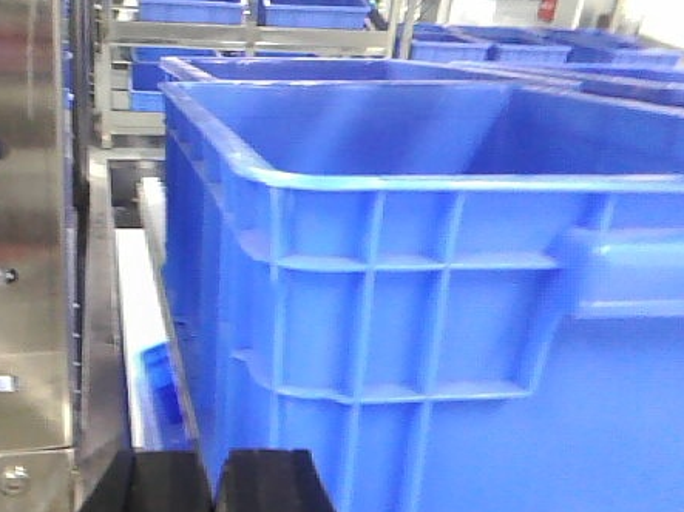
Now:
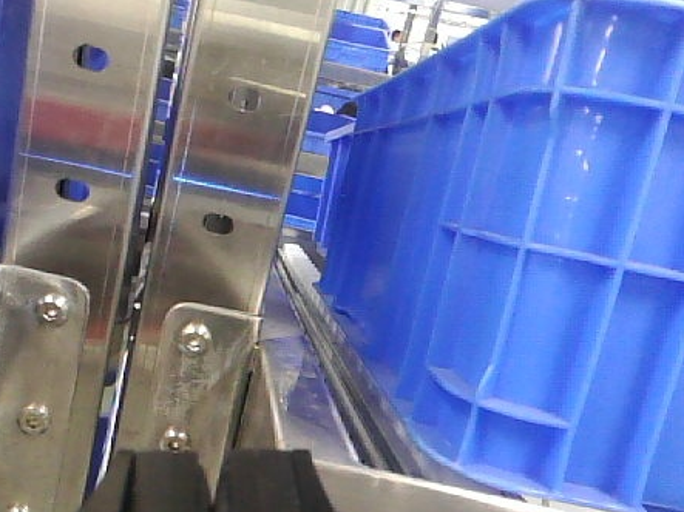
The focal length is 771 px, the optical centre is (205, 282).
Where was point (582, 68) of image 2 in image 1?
[295, 237]
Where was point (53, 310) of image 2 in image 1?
out of view
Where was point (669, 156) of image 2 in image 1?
[384, 298]
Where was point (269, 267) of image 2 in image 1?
[68, 402]
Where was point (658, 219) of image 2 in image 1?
[384, 350]
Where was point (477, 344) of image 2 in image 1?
hidden
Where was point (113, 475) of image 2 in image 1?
on the gripper
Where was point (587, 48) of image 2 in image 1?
[295, 219]
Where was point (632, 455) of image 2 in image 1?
out of view
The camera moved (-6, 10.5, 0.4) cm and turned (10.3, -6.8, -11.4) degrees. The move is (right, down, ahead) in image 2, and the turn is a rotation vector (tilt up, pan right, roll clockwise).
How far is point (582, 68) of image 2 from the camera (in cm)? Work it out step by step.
In image 1: (295, 237)
Lens distortion: small
Without the rotation = (295, 237) rotated by (-10.3, 6.8, 11.4) degrees = (384, 405)
Disparity in y = 405 - 68 = 337 px
Pixels from centre = 405 - 282 = 123 px
Depth = (focal length * move down - pixels from centre * move ahead) / disparity = (771 * 10.5 - 123 * 0.4) / 337 = (8095.5 - 49.2) / 337 = 8046.3 / 337 = 23.9 cm
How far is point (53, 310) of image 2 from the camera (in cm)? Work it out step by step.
In image 1: out of view, so can't triangulate
Depth ≈ 30.7 cm
